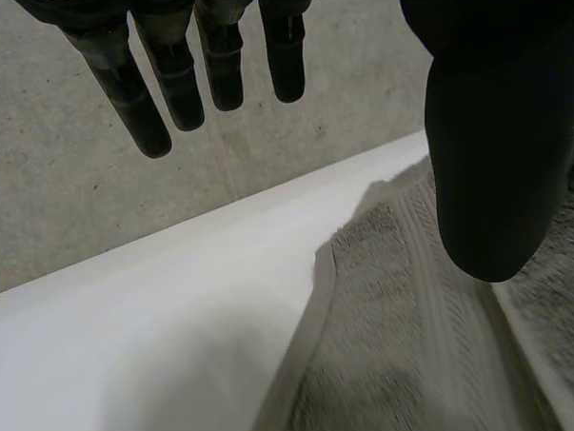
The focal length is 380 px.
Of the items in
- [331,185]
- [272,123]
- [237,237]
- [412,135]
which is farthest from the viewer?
[412,135]

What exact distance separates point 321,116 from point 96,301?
1.779 feet

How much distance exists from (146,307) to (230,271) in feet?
0.254

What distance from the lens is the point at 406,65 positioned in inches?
33.27

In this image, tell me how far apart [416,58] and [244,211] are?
58.6 centimetres

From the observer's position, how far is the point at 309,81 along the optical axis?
2.395 ft

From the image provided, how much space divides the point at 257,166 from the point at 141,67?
250 mm

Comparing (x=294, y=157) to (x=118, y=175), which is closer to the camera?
(x=118, y=175)

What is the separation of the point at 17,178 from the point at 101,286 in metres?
0.249

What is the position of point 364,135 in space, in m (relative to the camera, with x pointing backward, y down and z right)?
(-0.808, -0.173, 0.167)

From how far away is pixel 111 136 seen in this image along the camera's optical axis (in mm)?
576

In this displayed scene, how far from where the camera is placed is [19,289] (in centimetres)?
51.7

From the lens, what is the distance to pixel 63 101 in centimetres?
54.2

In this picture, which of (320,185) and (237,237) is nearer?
(237,237)

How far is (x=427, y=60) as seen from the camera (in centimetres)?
87.4

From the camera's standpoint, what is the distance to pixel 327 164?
30.43 inches

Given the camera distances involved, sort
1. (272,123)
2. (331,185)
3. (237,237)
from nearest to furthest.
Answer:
(237,237), (331,185), (272,123)

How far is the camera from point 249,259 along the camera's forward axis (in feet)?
1.162

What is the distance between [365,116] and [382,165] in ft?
0.815

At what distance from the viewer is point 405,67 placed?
33.16 inches

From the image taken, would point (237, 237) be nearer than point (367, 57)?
Yes

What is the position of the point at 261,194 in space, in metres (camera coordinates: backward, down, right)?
(-0.677, -0.038, -0.046)

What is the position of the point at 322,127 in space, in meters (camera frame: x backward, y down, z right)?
(-0.756, -0.179, 0.071)
